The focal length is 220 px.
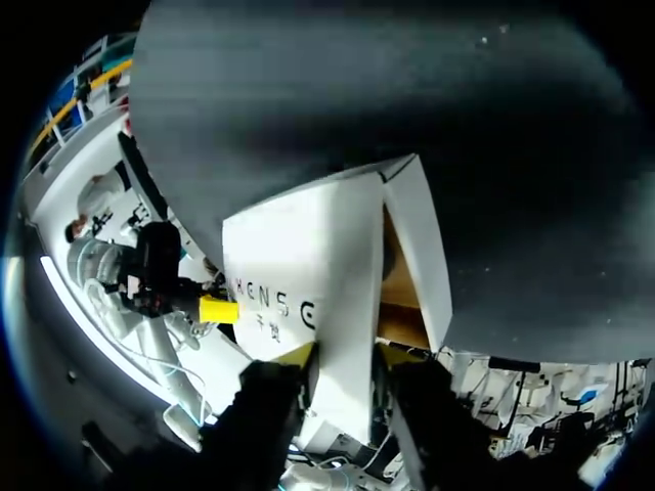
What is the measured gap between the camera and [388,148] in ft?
0.341

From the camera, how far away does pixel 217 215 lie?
0.304 metres

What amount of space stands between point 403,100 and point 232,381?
12.369 ft

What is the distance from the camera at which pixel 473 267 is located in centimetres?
12.6

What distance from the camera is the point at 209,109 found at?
0.141 meters

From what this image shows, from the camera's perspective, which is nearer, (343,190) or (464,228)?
(343,190)

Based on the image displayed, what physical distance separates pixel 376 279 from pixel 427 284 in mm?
36

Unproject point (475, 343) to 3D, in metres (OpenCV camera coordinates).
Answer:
(0.140, 0.085, 0.183)

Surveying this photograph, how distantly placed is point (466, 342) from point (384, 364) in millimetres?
160

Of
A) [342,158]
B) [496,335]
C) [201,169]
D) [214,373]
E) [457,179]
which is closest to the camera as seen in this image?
[457,179]

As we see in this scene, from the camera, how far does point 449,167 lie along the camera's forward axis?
0.093m

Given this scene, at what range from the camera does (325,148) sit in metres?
0.124

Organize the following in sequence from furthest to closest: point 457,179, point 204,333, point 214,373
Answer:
point 214,373 > point 204,333 > point 457,179

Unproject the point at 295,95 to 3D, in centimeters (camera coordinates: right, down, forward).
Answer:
(-3.0, -10.5, 10.2)

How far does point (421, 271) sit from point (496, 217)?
0.182 feet

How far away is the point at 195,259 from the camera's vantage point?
235.5cm

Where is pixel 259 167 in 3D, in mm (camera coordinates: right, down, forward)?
(-75, -85, 169)

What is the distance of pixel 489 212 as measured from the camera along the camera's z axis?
9.5 centimetres

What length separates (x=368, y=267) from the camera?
0.287 feet

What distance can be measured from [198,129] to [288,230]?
7.79 inches

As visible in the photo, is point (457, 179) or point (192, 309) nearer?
point (457, 179)

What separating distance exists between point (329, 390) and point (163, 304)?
0.665 feet

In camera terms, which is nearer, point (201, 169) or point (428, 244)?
point (428, 244)
